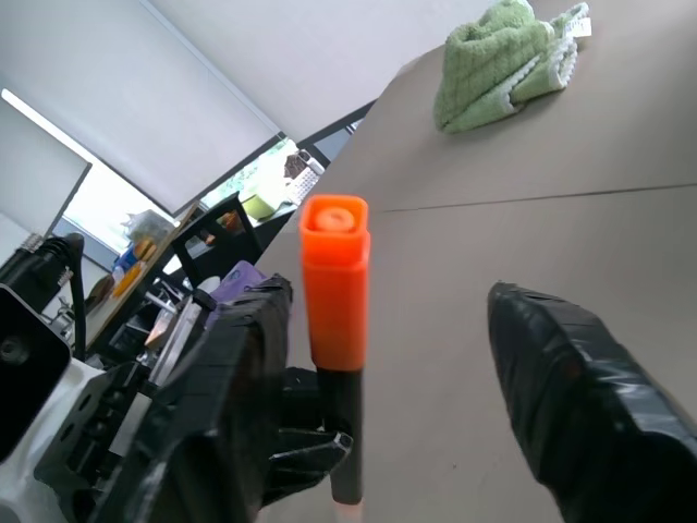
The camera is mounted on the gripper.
Q1. Range to the orange-capped pen @ (x=334, y=326) in centimetres? Reply in plain English.
A1. Depth: 9.1 centimeters.

Q2. which is nearer, the spot at (x=405, y=192) or the spot at (x=289, y=436)
Reply in plain English.
A2. The spot at (x=289, y=436) is the nearer one.

Q3. Tell me if the spot at (x=247, y=305) is farther away than the spot at (x=577, y=360). Reply YES or NO.
A3. YES

